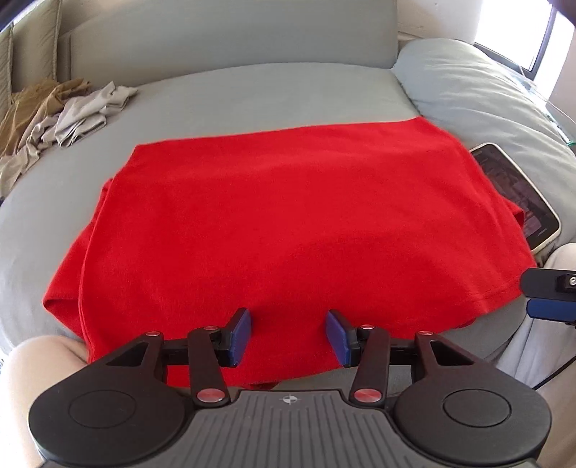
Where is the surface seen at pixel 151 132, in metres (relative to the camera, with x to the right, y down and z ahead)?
(-0.216, -0.187, 0.344)

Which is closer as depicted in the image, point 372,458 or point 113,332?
point 372,458

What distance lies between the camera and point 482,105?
1.048ft

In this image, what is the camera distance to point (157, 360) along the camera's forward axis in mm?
75

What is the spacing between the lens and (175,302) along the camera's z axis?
0.528ft

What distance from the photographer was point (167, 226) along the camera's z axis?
0.197m

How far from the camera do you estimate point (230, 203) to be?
212 mm

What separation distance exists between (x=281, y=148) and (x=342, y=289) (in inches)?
6.67

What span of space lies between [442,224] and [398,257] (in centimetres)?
6.4

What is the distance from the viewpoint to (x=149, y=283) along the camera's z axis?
16.5cm

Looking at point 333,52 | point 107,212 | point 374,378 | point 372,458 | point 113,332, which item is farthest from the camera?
point 333,52

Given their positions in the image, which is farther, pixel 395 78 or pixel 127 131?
pixel 395 78

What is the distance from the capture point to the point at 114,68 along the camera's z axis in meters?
0.451

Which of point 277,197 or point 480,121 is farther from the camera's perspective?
point 480,121

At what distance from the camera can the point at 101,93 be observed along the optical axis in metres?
0.381

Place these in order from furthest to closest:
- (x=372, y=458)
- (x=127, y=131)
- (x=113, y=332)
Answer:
1. (x=127, y=131)
2. (x=113, y=332)
3. (x=372, y=458)

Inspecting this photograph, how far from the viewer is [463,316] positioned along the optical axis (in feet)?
0.508

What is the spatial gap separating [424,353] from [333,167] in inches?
7.48

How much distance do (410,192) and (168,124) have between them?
1.187 feet

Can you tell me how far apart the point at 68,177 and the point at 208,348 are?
404 mm

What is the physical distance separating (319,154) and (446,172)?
135 millimetres

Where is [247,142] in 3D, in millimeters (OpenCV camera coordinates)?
(-47, -120, 270)

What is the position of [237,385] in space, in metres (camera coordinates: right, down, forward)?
(-0.031, 0.077, 0.139)
